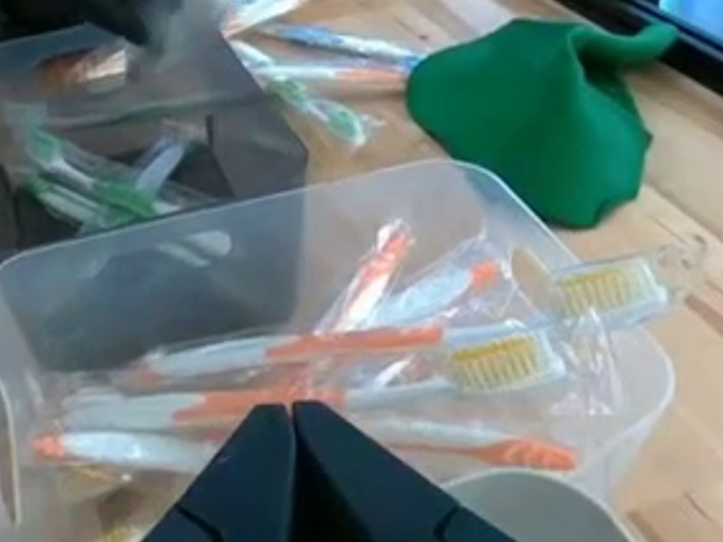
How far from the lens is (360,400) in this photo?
262 millimetres

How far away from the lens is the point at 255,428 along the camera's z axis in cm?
9.2

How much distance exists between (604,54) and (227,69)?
0.216m

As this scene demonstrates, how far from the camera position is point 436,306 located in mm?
313

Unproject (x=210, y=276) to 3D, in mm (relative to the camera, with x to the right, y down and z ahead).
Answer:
(-62, 2, 327)

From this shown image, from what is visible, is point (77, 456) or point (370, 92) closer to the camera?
point (77, 456)

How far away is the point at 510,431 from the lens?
256 millimetres

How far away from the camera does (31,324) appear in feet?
0.988

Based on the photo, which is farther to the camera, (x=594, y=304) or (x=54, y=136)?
(x=54, y=136)

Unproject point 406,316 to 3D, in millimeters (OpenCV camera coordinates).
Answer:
(15, 17, 309)

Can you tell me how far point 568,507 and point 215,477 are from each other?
0.516ft

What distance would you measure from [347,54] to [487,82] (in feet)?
0.414

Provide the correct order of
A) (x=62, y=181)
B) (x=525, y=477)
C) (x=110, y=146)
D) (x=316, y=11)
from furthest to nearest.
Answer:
(x=316, y=11)
(x=110, y=146)
(x=62, y=181)
(x=525, y=477)

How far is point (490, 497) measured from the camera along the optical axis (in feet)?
0.722

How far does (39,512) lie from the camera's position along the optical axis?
254mm

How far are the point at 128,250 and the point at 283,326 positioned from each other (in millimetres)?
76

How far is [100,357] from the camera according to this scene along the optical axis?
12.67 inches

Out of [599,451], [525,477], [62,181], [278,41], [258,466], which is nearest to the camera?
[258,466]

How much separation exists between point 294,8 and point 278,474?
0.614m

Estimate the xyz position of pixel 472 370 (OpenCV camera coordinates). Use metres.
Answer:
(0.030, 0.029, 0.245)

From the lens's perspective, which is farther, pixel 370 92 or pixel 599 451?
pixel 370 92

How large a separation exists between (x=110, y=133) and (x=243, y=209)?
182 mm

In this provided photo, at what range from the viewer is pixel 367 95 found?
53.8 cm
